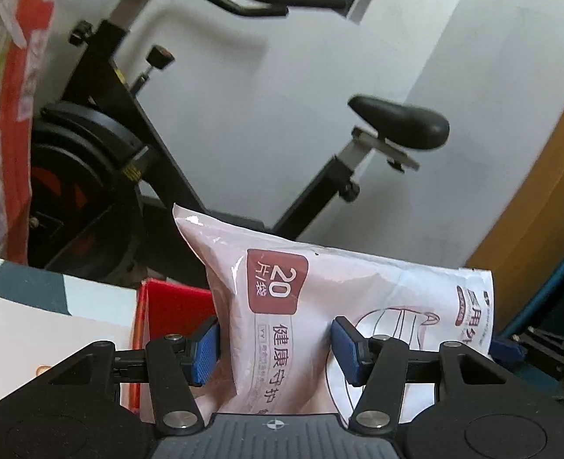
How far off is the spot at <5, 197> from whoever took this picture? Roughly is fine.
36 cm or so.
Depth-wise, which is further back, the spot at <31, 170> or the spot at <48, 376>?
Probably the spot at <31, 170>.
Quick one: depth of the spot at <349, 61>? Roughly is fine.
Maybe 84 cm.
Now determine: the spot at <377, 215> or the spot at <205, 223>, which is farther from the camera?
The spot at <377, 215> is further.
